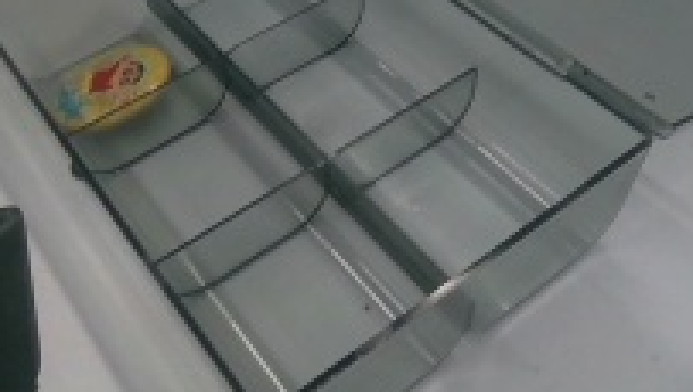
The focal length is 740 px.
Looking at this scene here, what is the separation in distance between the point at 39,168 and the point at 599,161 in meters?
0.18

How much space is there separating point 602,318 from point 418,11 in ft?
0.37

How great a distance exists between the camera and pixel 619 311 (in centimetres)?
21.5

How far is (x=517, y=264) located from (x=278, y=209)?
7.0cm

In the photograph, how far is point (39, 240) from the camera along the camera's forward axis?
234 mm

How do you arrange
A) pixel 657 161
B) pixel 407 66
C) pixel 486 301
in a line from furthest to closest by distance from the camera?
pixel 407 66, pixel 657 161, pixel 486 301

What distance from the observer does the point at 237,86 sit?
0.25 m

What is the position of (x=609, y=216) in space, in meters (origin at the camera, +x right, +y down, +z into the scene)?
(0.074, 0.006, 0.215)

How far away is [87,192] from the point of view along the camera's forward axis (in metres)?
0.24

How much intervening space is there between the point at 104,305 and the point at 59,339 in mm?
16

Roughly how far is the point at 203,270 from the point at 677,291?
137 mm

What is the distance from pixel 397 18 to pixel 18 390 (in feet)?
0.67

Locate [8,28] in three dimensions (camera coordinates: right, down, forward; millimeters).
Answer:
(-118, -59, 252)

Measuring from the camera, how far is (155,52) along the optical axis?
266mm

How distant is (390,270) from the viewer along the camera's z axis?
22.2 centimetres

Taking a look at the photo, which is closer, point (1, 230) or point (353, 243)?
point (1, 230)

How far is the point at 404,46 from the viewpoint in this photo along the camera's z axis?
0.27m

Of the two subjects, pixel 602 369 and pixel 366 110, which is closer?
pixel 602 369

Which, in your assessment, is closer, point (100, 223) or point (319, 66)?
point (100, 223)

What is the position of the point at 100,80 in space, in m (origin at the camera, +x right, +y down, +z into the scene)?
(-0.088, -0.041, 0.259)

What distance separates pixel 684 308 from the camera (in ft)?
0.71

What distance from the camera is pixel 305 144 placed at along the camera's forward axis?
23.0 centimetres

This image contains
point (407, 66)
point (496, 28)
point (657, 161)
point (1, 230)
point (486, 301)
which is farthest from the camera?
point (407, 66)
